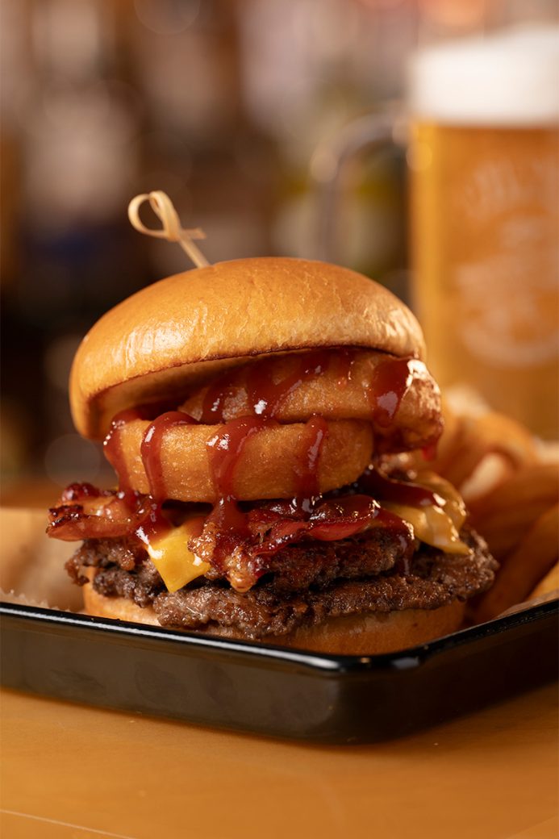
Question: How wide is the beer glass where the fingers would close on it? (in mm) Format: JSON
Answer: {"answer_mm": 103}

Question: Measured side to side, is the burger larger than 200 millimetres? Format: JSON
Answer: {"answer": false}

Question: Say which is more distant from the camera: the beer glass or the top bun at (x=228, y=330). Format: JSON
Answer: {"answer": "beer glass"}

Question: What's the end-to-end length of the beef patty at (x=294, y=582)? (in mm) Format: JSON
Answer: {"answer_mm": 114}

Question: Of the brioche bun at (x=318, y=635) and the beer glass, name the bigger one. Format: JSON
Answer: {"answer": "beer glass"}

